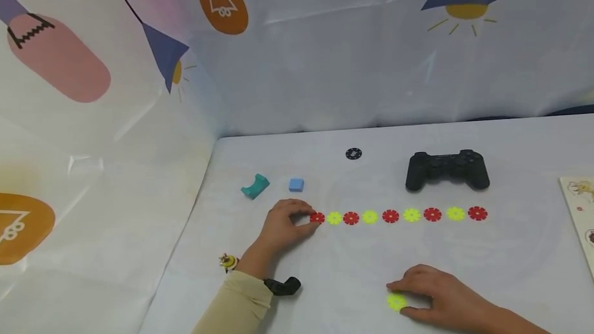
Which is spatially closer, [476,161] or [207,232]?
[476,161]

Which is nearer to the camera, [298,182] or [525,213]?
[525,213]

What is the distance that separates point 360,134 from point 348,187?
181 mm

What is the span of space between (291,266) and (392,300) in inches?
7.72

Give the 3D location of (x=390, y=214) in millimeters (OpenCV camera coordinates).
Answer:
(190, 108, 582)

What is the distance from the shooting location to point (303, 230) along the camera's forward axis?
1.884 ft

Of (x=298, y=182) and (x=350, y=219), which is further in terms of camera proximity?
(x=298, y=182)

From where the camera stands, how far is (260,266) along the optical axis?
532 mm

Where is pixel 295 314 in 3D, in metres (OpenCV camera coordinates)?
(-0.004, 0.293, 0.503)

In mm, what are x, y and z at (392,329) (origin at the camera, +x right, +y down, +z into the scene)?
(155, 295, 448)

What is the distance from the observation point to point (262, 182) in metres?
0.703

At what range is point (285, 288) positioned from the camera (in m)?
0.499

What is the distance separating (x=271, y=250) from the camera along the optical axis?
1.789 ft

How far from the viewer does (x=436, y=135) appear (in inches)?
27.68

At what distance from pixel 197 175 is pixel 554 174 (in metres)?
0.772

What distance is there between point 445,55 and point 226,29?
42.9 centimetres

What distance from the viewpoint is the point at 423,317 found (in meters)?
0.427

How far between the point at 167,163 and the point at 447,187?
585 millimetres

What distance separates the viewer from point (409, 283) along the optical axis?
44.4 cm

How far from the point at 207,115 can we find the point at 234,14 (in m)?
0.284

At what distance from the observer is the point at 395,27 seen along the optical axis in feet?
1.845
